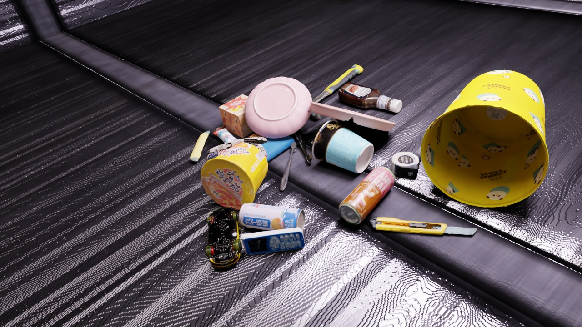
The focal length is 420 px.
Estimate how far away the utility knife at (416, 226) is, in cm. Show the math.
Edges: (369, 221), (476, 231)
Physical span parallel to the image plane ≈ 21.4 cm
Span in pixels = √((476 - 369)² + (231 - 221)²) = 107 px
Depth = focal length × physical span / span in pixels = 420 × 21.4 / 107 = 84.0 cm
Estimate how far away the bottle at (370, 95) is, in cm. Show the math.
Edges: (338, 91), (402, 107)
Physical span parallel to the image plane ≈ 19.4 cm
Span in pixels = √((402 - 338)² + (107 - 91)²) = 66 px
Depth = focal length × physical span / span in pixels = 420 × 19.4 / 66 = 123.5 cm
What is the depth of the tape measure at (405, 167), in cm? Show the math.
Edges: (390, 165), (419, 165)
Physical span parallel to the image plane ≈ 6.7 cm
Span in pixels = 419 - 390 = 29 px
Depth = focal length × physical span / span in pixels = 420 × 6.7 / 29 = 97.0 cm
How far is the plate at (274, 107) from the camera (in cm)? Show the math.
Edges: (244, 107), (311, 107)
Physical span parallel to the image plane ≈ 18.0 cm
Span in pixels = 311 - 244 = 67 px
Depth = focal length × physical span / span in pixels = 420 × 18.0 / 67 = 112.8 cm
